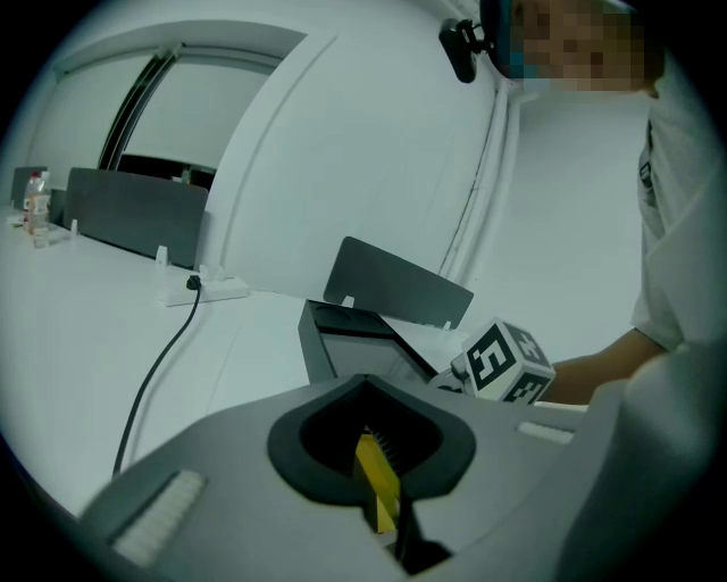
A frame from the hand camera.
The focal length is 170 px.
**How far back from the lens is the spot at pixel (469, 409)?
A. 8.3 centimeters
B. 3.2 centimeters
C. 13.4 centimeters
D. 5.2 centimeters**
D

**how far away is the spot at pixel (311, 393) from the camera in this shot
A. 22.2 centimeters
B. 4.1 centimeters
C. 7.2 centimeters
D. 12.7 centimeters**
C

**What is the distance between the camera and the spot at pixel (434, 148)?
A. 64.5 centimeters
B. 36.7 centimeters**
A

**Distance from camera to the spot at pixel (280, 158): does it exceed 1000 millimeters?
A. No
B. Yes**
A

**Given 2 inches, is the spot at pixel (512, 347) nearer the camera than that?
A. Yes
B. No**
B

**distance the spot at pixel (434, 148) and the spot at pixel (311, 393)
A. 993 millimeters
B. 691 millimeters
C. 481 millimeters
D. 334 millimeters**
A

